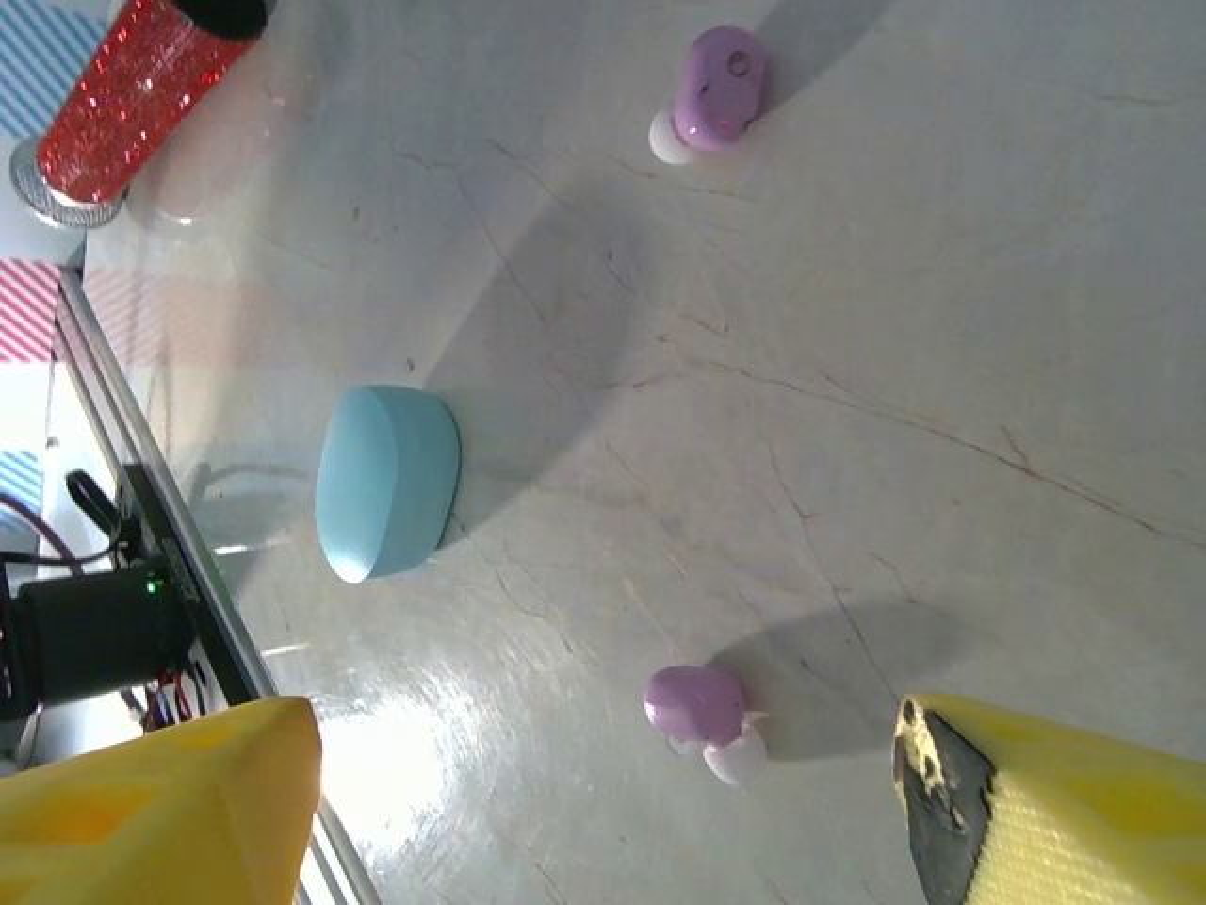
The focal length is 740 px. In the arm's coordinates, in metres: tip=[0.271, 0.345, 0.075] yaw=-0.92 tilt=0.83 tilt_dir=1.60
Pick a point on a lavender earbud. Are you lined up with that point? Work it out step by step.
Lavender earbud: at (707, 713)
Where the gripper would land if lowered vertically: (828, 635)
Gap right in the image ≈ -0.021 m
Gap up in the image ≈ -0.017 m
Image right, in the arm's axes = (cos(yaw), sin(yaw)) = (cos(-0.92), sin(-0.92)) = (0.606, -0.796)
Image up, in the arm's axes = (-sin(yaw), cos(yaw)) = (0.796, 0.606)
Move = gap right × image right + gap up × image up = -0.021 × (0.606, -0.796) + (-0.017) × (0.796, 0.606) = (-0.026, 0.006) m
Target = tip + move = (0.271, 0.345) + (-0.026, 0.006) = (0.245, 0.351) m
Length of the move = √((-0.026)² + 0.006²) = 0.027 m
Lined up (within 0.02 m)? 0.027 ≥ 0.02, so no
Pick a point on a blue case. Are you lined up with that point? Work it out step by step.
Blue case: at (387, 481)
Where the gripper would land if lowered vertically: (828, 635)
Gap right in the image ≈ -0.115 m
Gap up in the image ≈ 0.027 m
Image right, in the arm's axes = (cos(yaw), sin(yaw)) = (cos(-0.92), sin(-0.92)) = (0.606, -0.796)
Image up, in the arm's axes = (-sin(yaw), cos(yaw)) = (0.796, 0.606)
Move = gap right × image right + gap up × image up = -0.115 × (0.606, -0.796) + 0.027 × (0.796, 0.606) = (-0.048, 0.108) m
Target = tip + move = (0.271, 0.345) + (-0.048, 0.108) = (0.223, 0.453) m
Length of the move = √((-0.048)² + 0.108²) = 0.118 m
Lined up (within 0.02 m)? 0.118 ≥ 0.02, so no
